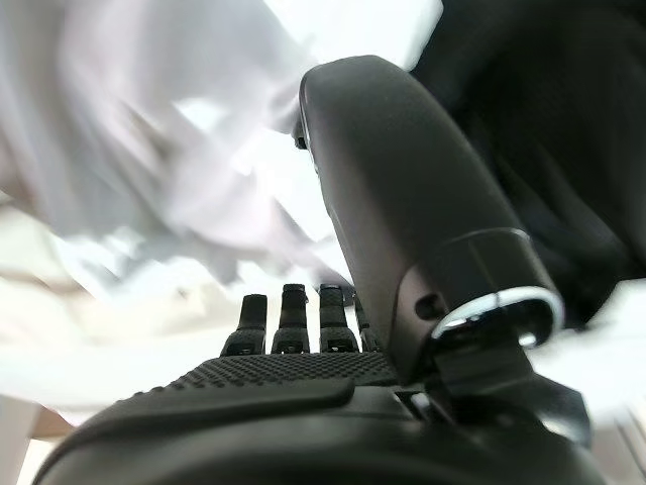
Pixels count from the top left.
Is the point at x=470, y=399 less than 110 mm from the camera? Yes or no? yes
